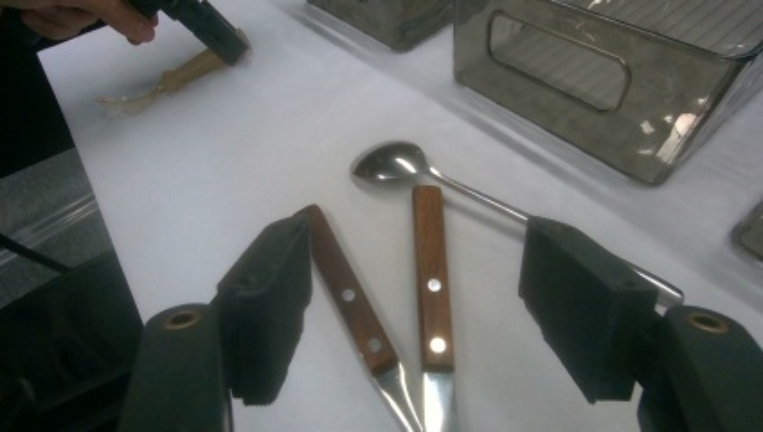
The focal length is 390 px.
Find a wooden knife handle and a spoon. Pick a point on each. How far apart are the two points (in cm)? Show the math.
Wooden knife handle: at (436, 330), depth ~ 16.5 cm
Spoon: at (393, 161), depth ~ 22.9 cm
Gap in the image plane ~ 8.2 cm
Depth gap = 22.9 - 16.5 = 6.4 cm
Total distance = sqrt(gap in the image plane**2 + depth gap**2) = sqrt(8.2**2 + 6.4**2) = 10.4 cm
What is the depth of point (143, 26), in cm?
27.2
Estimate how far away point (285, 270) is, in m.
0.078
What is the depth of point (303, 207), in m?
0.229
